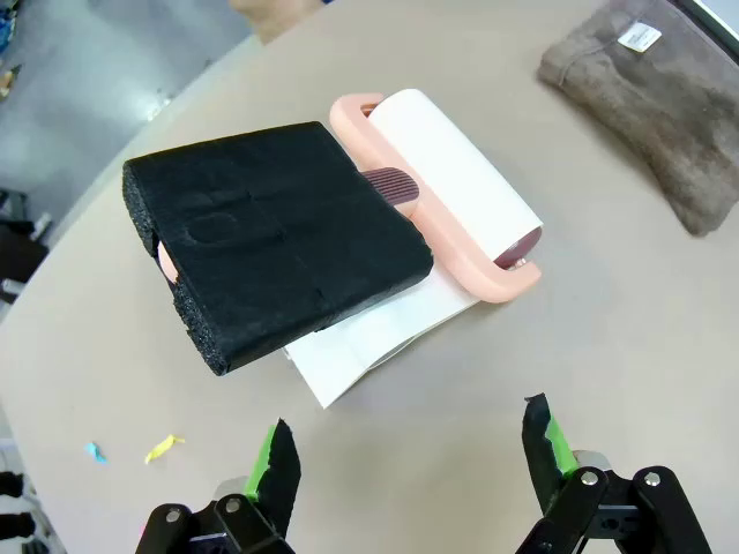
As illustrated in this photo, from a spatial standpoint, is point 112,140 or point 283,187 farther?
point 112,140

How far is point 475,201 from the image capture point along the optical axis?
7.51 inches

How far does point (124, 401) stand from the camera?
0.894ft

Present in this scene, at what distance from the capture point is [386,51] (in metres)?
0.279

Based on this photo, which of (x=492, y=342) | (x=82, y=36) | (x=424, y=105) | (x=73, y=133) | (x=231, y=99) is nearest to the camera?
(x=424, y=105)

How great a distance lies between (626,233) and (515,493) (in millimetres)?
171

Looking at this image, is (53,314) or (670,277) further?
(53,314)

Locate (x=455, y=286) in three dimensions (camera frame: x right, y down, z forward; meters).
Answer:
(0.038, 0.002, 0.185)

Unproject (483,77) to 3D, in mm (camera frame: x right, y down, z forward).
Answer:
(79, -143, 261)

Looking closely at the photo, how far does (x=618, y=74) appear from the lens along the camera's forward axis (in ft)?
0.743

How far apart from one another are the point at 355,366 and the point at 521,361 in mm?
98

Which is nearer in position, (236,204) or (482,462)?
(236,204)

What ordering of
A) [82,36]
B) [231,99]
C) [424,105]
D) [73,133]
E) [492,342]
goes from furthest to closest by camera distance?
[73,133] → [82,36] → [231,99] → [492,342] → [424,105]

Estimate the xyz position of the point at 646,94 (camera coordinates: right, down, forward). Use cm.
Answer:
(18.7, -12.8, 22.0)

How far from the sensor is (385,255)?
5.55 inches

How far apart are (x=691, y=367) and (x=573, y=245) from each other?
112 mm

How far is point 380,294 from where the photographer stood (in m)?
0.137

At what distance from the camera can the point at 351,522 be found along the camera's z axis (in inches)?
9.00

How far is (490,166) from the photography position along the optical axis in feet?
0.645

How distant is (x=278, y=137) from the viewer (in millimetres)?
153

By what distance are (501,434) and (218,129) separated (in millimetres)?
290

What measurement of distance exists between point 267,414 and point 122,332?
136mm

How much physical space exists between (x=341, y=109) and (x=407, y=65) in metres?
0.107
